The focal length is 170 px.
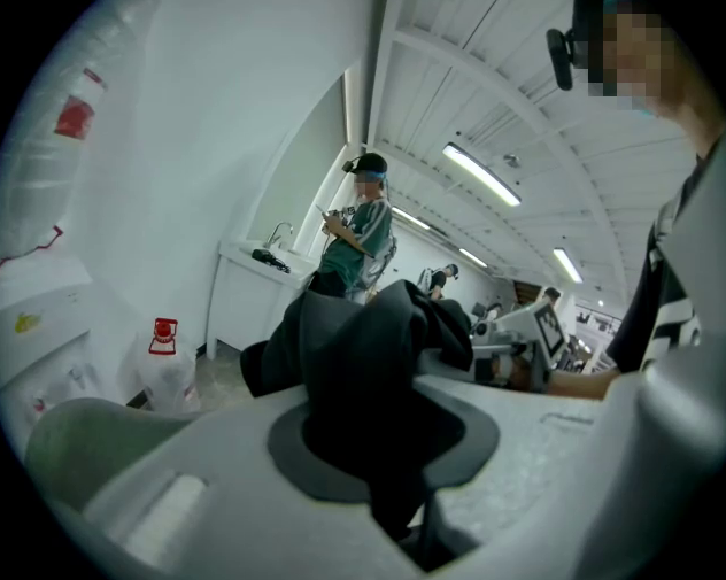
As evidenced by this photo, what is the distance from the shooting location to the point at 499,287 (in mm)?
5314

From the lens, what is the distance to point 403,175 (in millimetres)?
3211

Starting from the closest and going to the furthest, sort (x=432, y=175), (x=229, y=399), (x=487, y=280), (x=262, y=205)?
(x=229, y=399)
(x=262, y=205)
(x=432, y=175)
(x=487, y=280)

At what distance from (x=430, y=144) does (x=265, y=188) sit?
240.0cm

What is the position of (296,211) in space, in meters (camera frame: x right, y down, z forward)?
(-0.815, -0.958, 1.958)

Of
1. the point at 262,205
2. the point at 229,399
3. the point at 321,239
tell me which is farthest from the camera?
the point at 321,239

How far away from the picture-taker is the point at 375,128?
1.898 meters

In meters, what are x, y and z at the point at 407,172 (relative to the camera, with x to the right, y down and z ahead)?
(0.884, -2.390, 3.065)

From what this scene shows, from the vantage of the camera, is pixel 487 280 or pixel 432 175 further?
pixel 487 280

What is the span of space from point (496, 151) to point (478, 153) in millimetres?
271

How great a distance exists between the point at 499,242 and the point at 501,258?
1.225 metres

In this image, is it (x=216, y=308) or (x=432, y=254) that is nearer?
(x=216, y=308)

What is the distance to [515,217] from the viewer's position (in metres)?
2.459

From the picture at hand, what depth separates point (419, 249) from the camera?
5069 mm

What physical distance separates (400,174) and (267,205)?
3.093 m

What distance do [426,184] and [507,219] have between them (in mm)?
1805

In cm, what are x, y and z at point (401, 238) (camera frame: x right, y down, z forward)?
(114.6, -155.1, 498.8)

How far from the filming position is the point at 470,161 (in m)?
1.521

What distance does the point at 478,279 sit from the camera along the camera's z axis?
526.8cm

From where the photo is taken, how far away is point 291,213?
5.940 feet

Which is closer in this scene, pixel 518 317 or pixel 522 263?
pixel 518 317

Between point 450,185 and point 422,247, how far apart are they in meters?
2.660

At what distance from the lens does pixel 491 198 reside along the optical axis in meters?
2.409
